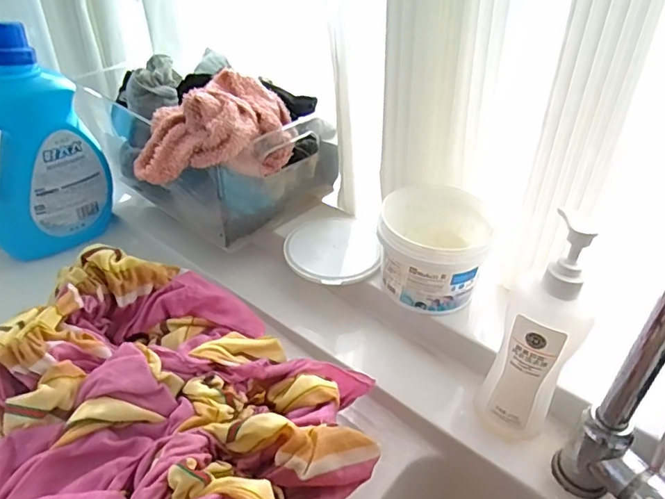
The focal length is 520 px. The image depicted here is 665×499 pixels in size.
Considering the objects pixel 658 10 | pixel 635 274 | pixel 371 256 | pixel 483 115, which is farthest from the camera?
pixel 371 256

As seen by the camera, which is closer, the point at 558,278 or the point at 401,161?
the point at 558,278

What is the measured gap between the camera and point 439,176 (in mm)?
596

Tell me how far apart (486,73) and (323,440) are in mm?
361

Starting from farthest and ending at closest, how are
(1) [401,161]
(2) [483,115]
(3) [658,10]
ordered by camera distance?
(1) [401,161] > (2) [483,115] > (3) [658,10]

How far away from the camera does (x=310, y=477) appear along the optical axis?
34.9 cm

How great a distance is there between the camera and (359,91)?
2.014 ft

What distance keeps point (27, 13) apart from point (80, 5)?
82mm

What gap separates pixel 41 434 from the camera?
0.38 m

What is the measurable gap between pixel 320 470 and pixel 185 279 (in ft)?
0.82

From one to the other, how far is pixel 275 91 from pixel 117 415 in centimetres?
43.6

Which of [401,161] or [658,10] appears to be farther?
[401,161]

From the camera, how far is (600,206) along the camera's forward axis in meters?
0.48

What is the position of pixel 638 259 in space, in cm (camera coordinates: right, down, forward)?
(27.7, 0.9, 47.3)

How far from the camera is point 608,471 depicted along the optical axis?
0.43 metres

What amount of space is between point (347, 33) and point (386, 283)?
28.1 cm

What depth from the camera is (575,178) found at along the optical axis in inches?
18.90

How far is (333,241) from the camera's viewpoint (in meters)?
0.68

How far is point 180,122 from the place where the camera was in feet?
1.88

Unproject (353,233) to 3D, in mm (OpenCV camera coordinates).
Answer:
(28, -22, 695)

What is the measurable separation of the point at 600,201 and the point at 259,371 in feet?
1.11

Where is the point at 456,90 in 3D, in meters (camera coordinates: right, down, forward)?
(0.126, -0.161, 0.531)

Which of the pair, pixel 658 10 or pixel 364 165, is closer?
pixel 658 10
